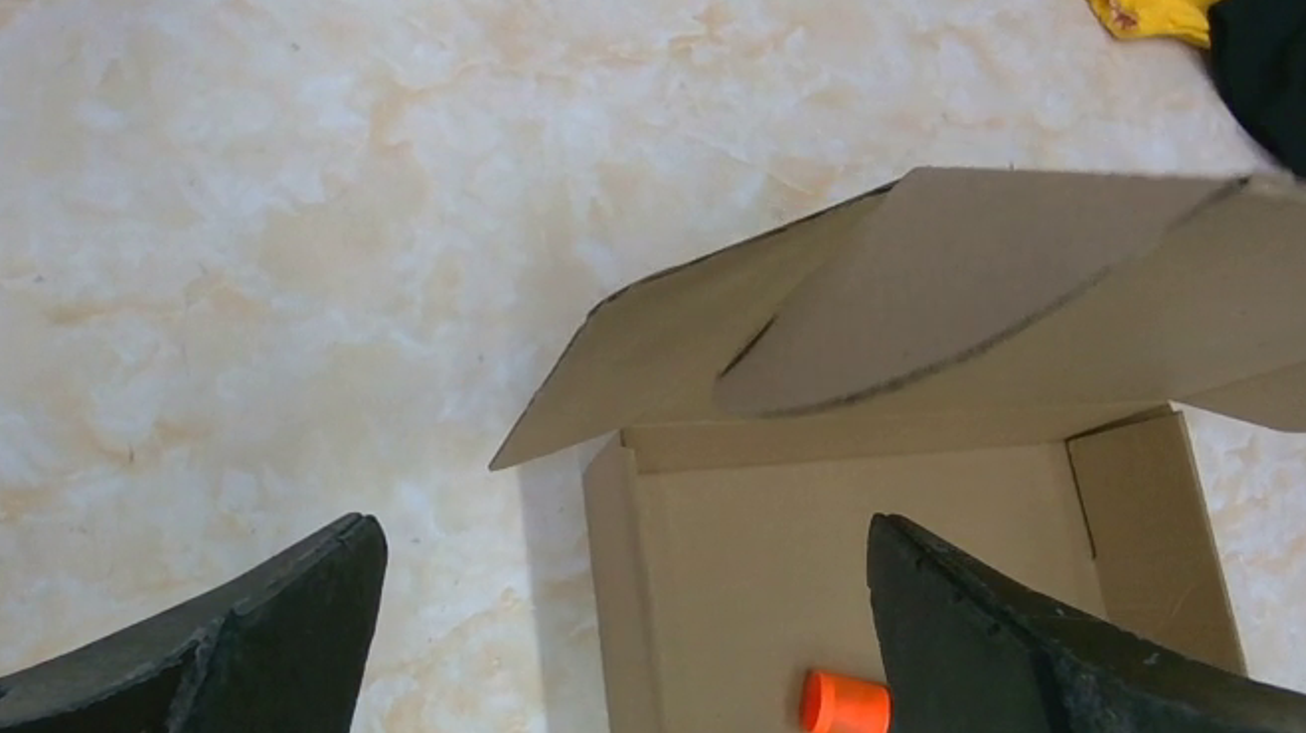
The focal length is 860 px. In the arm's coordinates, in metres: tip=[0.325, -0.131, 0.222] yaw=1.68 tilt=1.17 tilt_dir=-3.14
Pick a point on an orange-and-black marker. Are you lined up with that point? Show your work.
Orange-and-black marker: at (845, 704)
Spot straight below the gripper: (496, 619)
Offset right in the picture ≈ 0.142 m
Offset up in the picture ≈ -0.033 m
Picture right, in the arm's axes = (cos(yaw), sin(yaw)) = (cos(1.68), sin(1.68)) = (-0.109, 0.994)
Picture up, in the arm's axes = (-sin(yaw), cos(yaw)) = (-0.994, -0.109)
Move = offset right · picture right + offset up · picture up = 0.142 · (-0.109, 0.994) + (-0.033) · (-0.994, -0.109) = (0.017, 0.145) m
New position = tip + move = (0.325, -0.131) + (0.017, 0.145) = (0.342, 0.014) m
Length of the move = √(0.017² + 0.145²) = 0.146 m
Lined up (within 0.02 m)? 0.146 ≥ 0.02, so no
